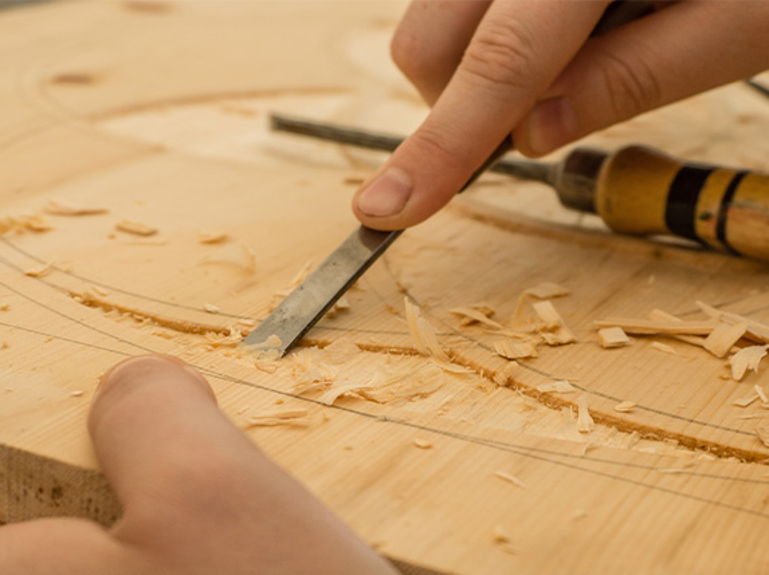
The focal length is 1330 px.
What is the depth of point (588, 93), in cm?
38.0
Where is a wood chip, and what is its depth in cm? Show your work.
Location: (659, 326)
Edges: (595, 323), (720, 325)
Span in the image = √((720 − 595)² + (325 − 323)²) = 125 px
Real span ≈ 3.2 cm
Distance from the camera = focal length × real span / span in the image = 1330 × 3.2 / 125 = 34.0 cm
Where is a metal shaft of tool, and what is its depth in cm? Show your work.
Location: (332, 282)
Edges: (251, 346), (509, 137)
Span in the image = √((509 − 251)² + (346 − 137)²) = 332 px
Real span ≈ 8.3 cm
Distance from the camera = focal length × real span / span in the image = 1330 × 8.3 / 332 = 33.3 cm
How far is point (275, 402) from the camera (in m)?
0.30
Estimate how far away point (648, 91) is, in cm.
38.3
